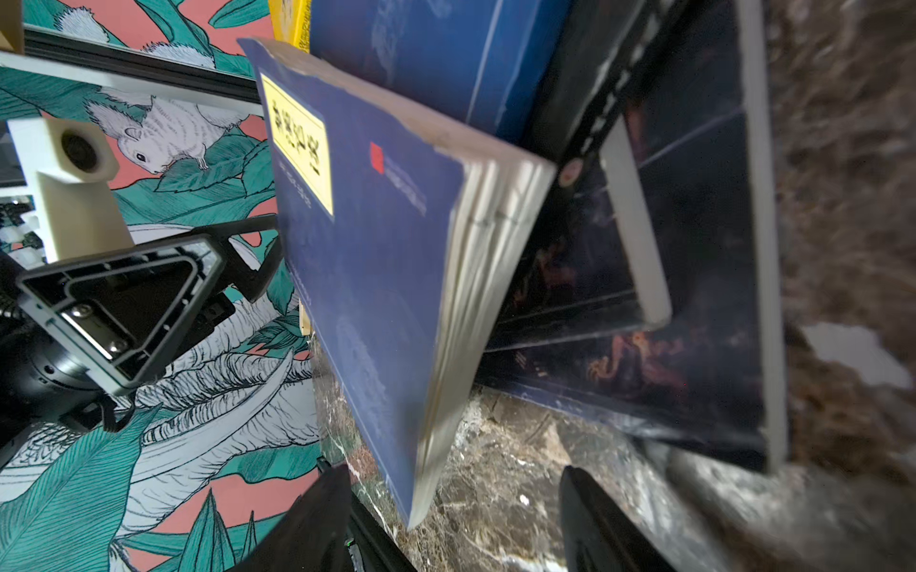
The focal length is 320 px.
[request] to point at the yellow label near (297, 129) how must the gripper move in left right and up down
[reply] The move is 6.3 cm to the left and 8.5 cm up.
[request] What's the left-right and up-down distance between where the gripper is pointing and the blue book near (463, 56)?
[reply] Shift 0.1 cm to the right and 10.0 cm up.
[request] How far in front of the tool tip does the yellow label near (297, 129) sit along the approach axis, ignoring sideways offset?
[reply] Approx. 7.8 cm.
[request] fingertips to the blue book near (463, 56), forward component along the gripper's pointing direction only?
[reply] About 2.5 cm along the axis.
